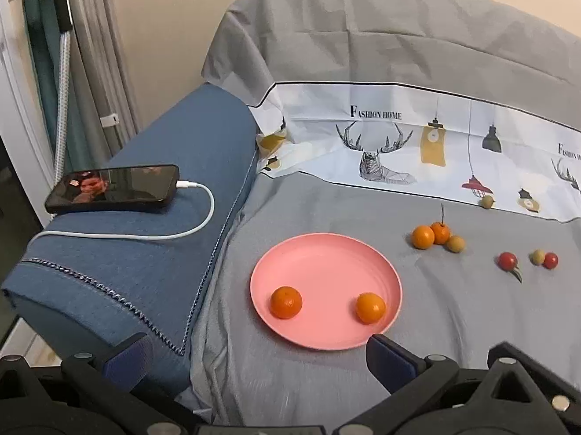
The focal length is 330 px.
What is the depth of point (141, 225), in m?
0.330
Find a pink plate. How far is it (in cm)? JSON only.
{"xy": [330, 267], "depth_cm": 46.8}
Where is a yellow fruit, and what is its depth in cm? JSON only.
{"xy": [369, 305], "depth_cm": 38.5}
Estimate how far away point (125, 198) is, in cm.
33.5
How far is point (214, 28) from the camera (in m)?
0.785
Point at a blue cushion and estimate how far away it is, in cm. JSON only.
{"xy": [83, 293], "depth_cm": 25.9}
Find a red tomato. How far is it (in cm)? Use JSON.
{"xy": [508, 259], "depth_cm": 43.4}
